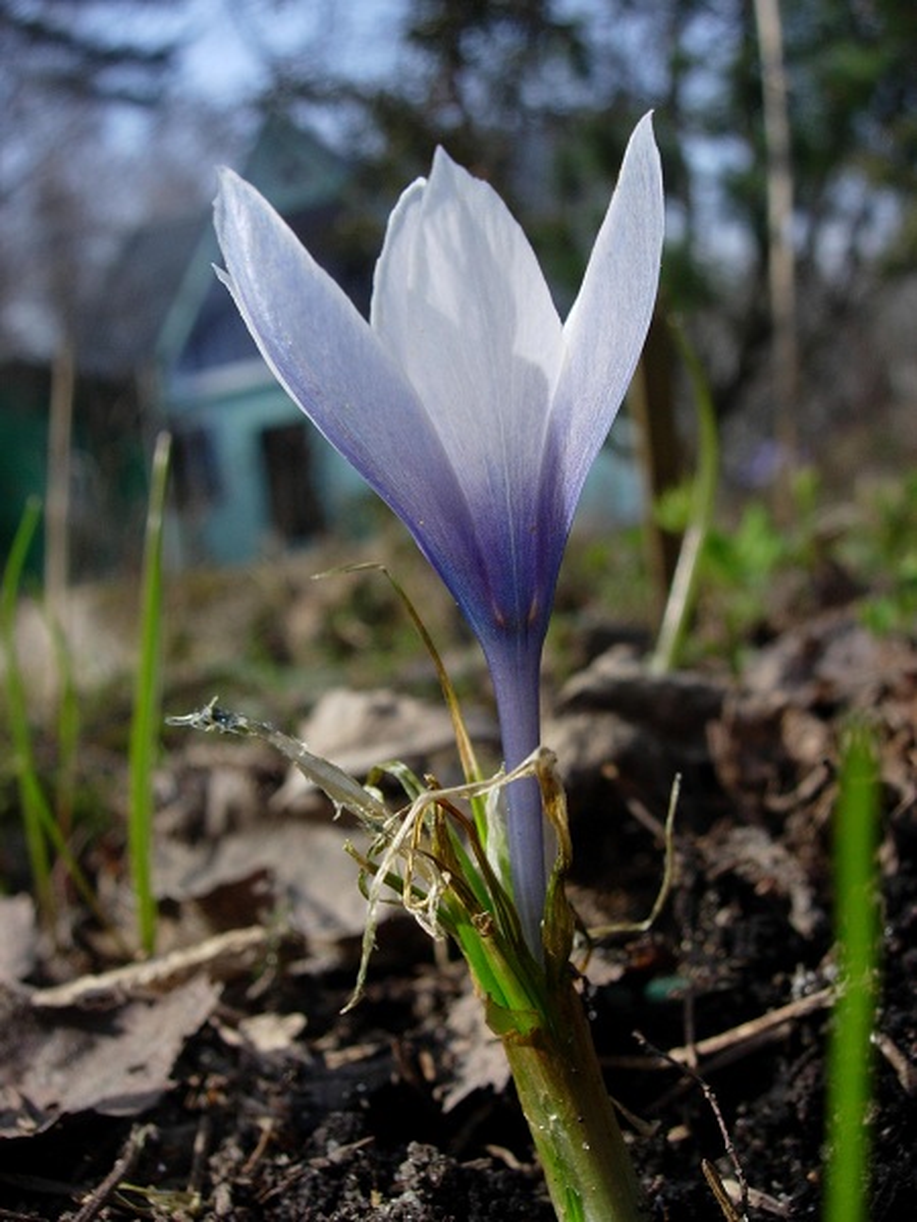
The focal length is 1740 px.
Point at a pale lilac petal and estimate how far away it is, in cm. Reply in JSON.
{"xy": [473, 355], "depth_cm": 13.9}
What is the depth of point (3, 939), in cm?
21.0
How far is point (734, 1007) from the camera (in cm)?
17.8
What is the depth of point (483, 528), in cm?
14.4
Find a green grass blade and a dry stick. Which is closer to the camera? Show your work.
Green grass blade: pixel (149, 703), depth ~ 20.5 cm
Dry stick: pixel (738, 1035), depth ~ 17.0 cm
Depths: 17.0 < 20.5
Closer to the camera: dry stick
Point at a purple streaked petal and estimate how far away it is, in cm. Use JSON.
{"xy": [343, 379], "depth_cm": 13.8}
